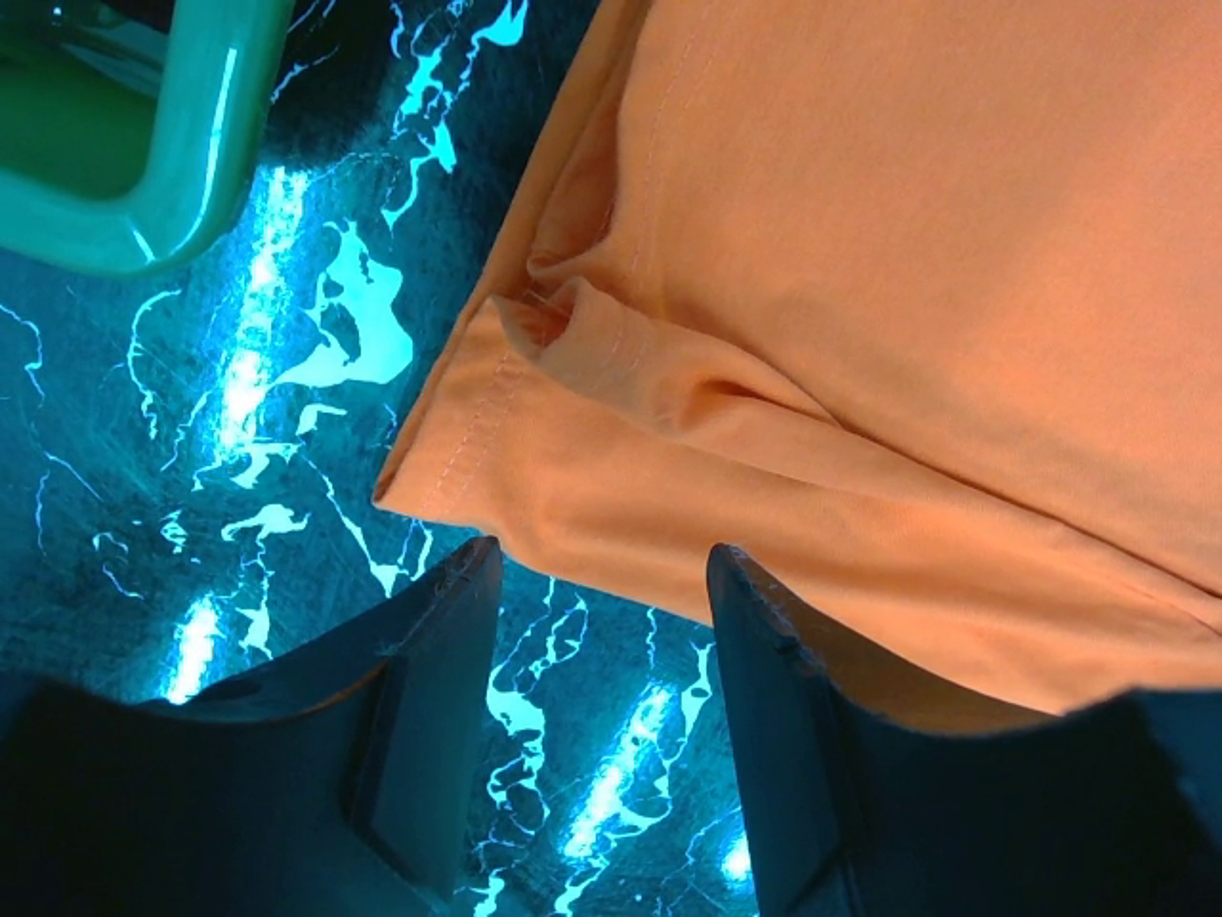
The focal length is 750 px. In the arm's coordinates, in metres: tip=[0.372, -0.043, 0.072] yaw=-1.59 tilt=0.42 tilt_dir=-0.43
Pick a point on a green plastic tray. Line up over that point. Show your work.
Green plastic tray: at (191, 153)
Going straight down, the gripper lands at: (569, 441)
Error right in the picture ≈ -0.058 m
Error up in the picture ≈ 0.076 m
Picture right, in the arm's axes = (cos(yaw), sin(yaw)) = (cos(-1.59), sin(-1.59)) = (-0.019, -1.000)
Picture up, in the arm's axes = (-sin(yaw), cos(yaw)) = (1.000, -0.019)
Move = error right × picture right + error up × picture up = -0.058 × (-0.019, -1.000) + 0.076 × (1.000, -0.019) = (0.077, 0.057) m
New position = tip + move = (0.372, -0.043) + (0.077, 0.057) = (0.449, 0.014) m
Length of the move = √(0.077² + 0.057²) = 0.096 m
Already lined up (within 0.02 m)? 0.096 ≥ 0.02, so no
